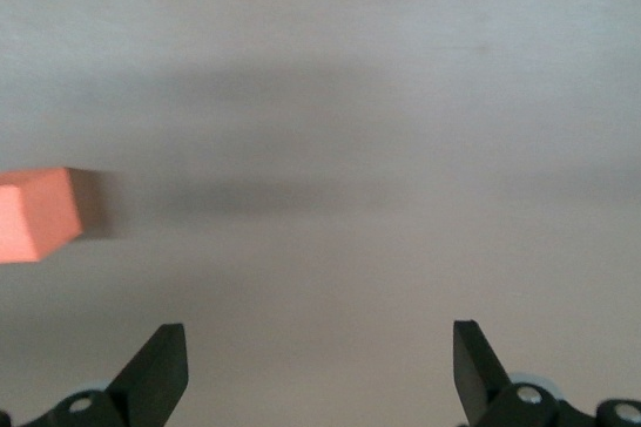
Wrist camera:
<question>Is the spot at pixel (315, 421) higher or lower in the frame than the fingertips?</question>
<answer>The spot at pixel (315, 421) is lower in the frame.</answer>
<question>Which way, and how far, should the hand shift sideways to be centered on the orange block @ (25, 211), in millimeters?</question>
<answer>223 mm left, roughly.</answer>
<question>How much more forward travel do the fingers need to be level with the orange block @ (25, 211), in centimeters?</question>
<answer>About 16.5 cm along the axis.</answer>
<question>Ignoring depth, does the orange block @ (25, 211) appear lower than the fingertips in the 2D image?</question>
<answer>No.</answer>
